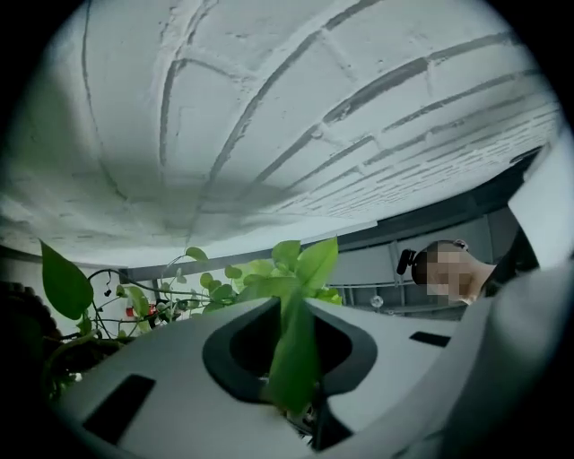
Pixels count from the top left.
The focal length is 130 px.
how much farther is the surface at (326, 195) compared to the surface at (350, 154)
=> approximately 16.0 cm
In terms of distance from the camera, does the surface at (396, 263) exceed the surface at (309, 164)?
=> yes
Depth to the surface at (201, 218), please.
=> approximately 30.0 cm
